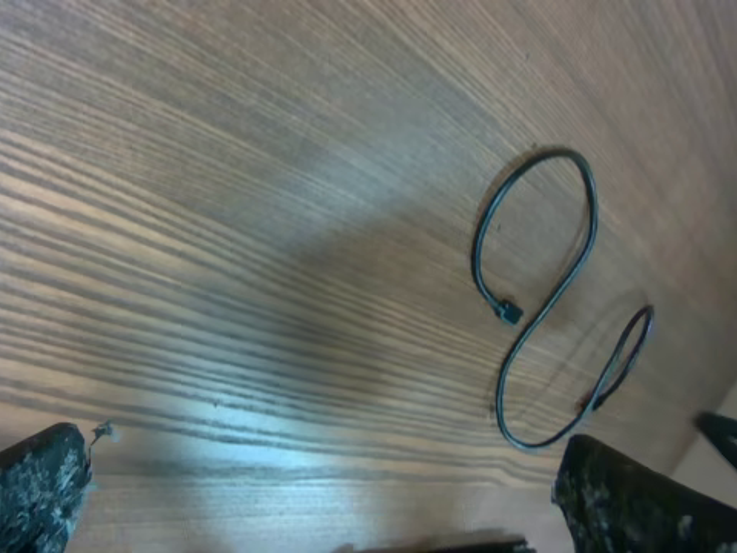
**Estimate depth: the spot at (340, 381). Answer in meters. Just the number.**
0.321

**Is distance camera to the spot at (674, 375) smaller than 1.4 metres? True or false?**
true

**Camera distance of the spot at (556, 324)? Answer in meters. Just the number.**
0.446

